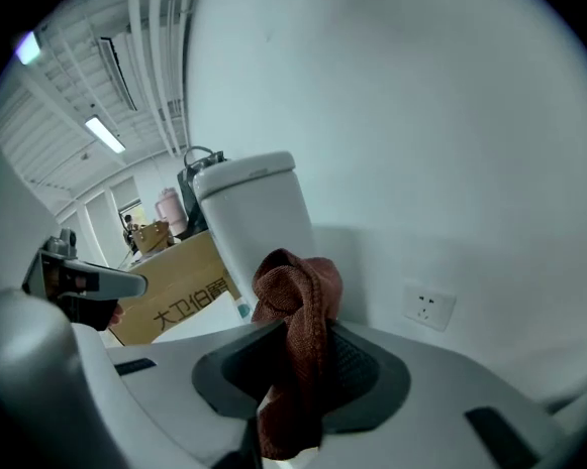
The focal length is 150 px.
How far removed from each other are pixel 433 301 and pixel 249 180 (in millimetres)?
311

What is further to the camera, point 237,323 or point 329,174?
point 237,323

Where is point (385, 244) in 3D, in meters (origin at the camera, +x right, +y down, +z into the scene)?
(0.150, 0.016, 0.224)

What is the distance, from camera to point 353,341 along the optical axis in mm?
65

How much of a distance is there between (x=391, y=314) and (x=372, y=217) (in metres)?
0.21

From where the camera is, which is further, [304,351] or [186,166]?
[186,166]

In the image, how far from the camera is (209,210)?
0.481 ft

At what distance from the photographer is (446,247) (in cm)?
14.3

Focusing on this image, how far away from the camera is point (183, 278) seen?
1.624 feet

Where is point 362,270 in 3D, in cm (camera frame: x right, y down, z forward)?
(14.0, 7.4, 28.8)

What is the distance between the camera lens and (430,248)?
0.16m

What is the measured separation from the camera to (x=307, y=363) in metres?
0.08

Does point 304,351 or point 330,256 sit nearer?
point 304,351

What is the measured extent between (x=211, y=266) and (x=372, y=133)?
0.62 metres

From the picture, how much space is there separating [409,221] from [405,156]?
8.7 cm

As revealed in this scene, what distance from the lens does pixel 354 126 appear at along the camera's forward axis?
19.1 cm

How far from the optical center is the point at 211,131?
0.89 meters

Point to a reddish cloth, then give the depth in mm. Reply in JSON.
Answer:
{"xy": [295, 292], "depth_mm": 104}
